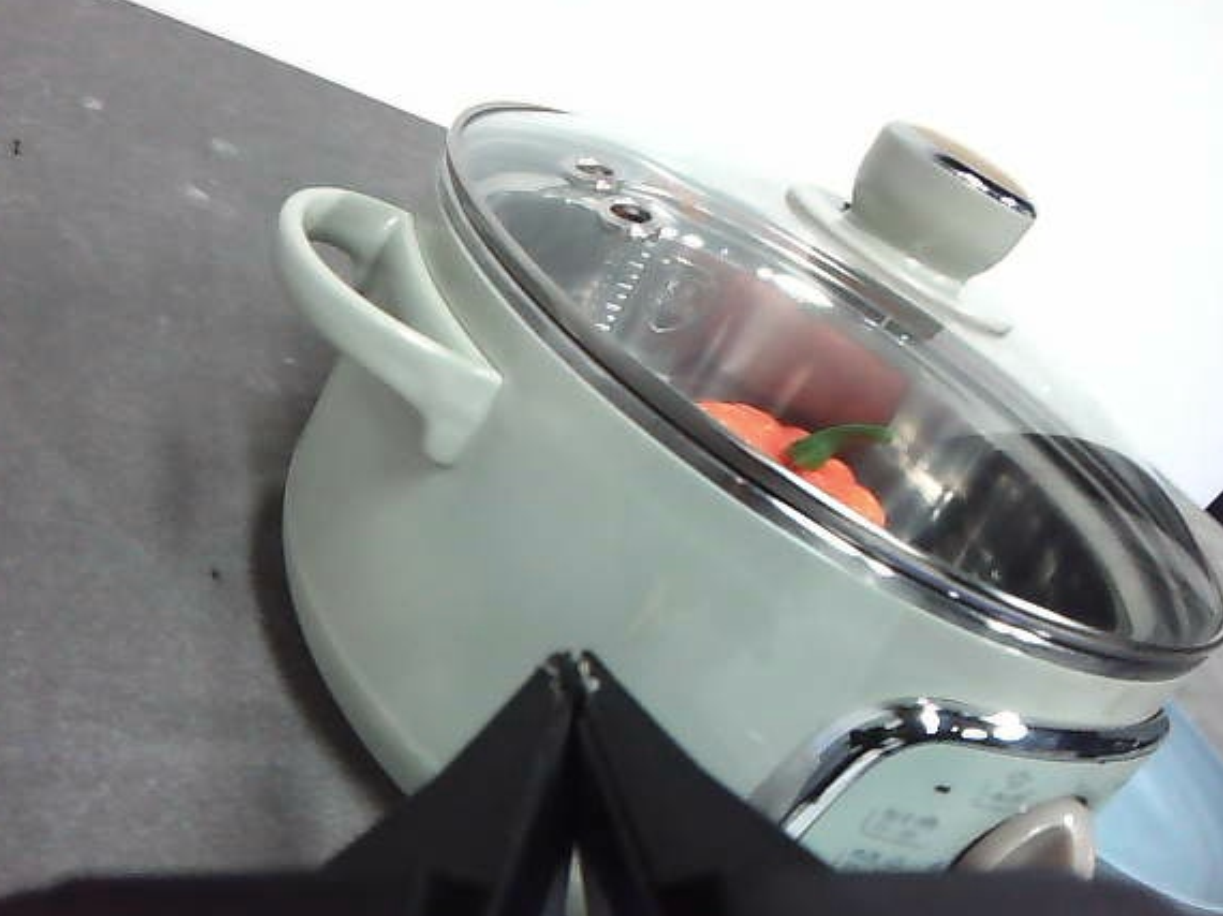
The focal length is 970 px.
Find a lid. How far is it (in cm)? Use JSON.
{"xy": [1043, 530], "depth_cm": 32.1}
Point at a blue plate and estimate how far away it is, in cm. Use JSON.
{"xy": [1168, 835], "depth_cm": 42.6}
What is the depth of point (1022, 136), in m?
0.967
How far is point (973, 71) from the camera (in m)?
0.898
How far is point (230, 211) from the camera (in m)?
0.471
